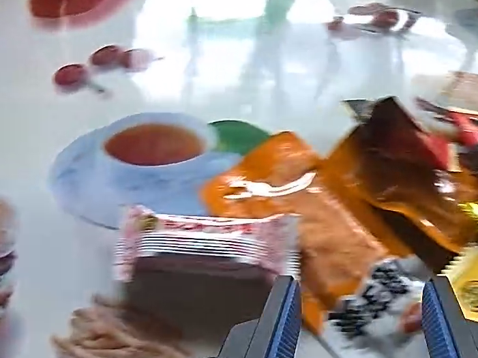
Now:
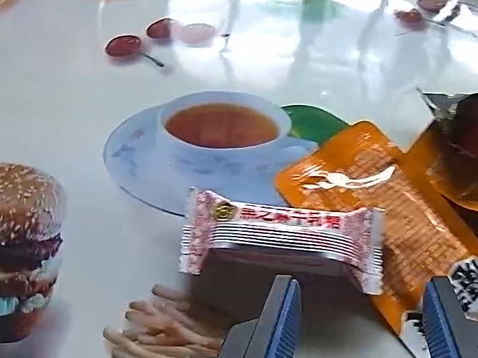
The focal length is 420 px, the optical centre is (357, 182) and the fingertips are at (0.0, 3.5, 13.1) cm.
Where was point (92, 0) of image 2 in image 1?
[43, 31]
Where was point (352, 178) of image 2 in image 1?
[272, 186]
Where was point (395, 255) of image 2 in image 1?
[312, 257]
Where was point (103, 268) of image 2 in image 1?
[50, 280]
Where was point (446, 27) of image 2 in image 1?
[379, 33]
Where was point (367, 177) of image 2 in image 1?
[285, 185]
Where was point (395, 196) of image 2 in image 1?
[313, 201]
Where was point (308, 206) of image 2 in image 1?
[229, 215]
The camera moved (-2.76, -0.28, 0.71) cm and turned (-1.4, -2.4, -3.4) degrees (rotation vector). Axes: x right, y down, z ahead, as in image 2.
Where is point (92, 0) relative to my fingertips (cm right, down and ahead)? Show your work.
Same point in image 1: (43, 31)
Lens distortion: too large to triangulate
Depth by eye ~ 20.7 cm
Right of the camera ~ -16.6 cm
Down from the camera ~ -11.5 cm
Offset = (right, down, depth) - fingertips = (-16.6, -11.5, 20.7) - (0.0, 3.5, 13.1) = (-16.6, -15.0, 7.6) cm
Would the fingertips close on that exact spot? no
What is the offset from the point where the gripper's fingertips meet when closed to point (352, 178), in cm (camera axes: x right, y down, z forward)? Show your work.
Same point in image 1: (272, 186)
Lens distortion: small
Without the rotation = (272, 186) rotated by (1.4, 2.4, 3.4) degrees = (290, 171)
Disparity in x = 290 - 352 = -62 px
Pixels from centre = 290 - 357 = -67 px
Depth = (focal length * move right - pixels from centre * move ahead) / disparity = (420 * (-2.76) - (-67) * 0.71) / (-62) = (-1159.2 - (-47.57)) / (-62) = -1111.63 / (-62) = 17.9 cm
Right of the camera = (x - centre x) * depth / focal length = (352 - 357) * 17.9 / 420 = -0.2 cm
Down from the camera = (y - centre y) * depth / focal length = (178 - 182) * 17.9 / 420 = -0.2 cm
Offset = (right, down, depth) - fingertips = (-0.2, -0.2, 17.9) - (0.0, 3.5, 13.1) = (-0.2, -3.7, 4.8) cm
Would the fingertips close on that exact spot? no
